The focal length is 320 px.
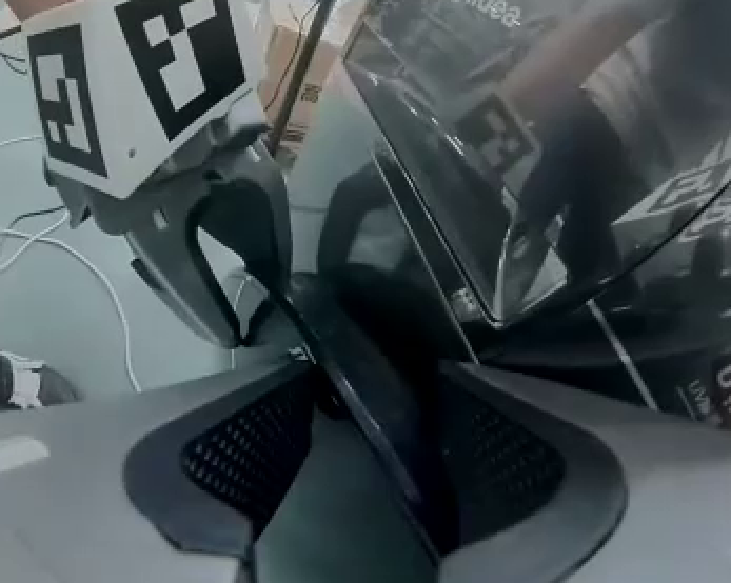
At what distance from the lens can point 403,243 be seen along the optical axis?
0.421 ft

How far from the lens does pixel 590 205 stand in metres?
0.07

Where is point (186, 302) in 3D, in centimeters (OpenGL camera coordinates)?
(-9.3, -0.9, -15.8)

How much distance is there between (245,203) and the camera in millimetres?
193

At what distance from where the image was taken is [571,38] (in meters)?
0.06

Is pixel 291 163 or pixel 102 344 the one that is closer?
pixel 102 344

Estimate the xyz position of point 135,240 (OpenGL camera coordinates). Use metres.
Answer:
(-0.104, 0.018, -0.126)

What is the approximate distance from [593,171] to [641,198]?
0.01 meters

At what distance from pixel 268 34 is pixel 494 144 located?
1099 millimetres

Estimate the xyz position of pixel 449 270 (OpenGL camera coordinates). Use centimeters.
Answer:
(2.9, 0.7, -10.8)

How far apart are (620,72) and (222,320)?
8.00 inches

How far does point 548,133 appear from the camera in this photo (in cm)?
7.0

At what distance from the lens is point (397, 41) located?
0.12m

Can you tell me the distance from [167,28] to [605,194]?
14.2 cm

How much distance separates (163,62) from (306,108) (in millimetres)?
1101

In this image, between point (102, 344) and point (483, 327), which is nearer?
point (483, 327)

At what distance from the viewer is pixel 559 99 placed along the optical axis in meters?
0.07

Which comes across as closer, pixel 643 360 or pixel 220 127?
pixel 643 360

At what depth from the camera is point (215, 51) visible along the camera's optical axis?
0.10m

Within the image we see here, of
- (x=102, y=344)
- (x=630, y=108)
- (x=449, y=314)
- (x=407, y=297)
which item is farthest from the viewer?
(x=102, y=344)

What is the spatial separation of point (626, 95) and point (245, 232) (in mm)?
214

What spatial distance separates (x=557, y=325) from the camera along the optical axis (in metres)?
0.08

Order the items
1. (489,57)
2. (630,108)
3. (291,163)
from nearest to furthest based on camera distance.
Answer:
(630,108) < (489,57) < (291,163)
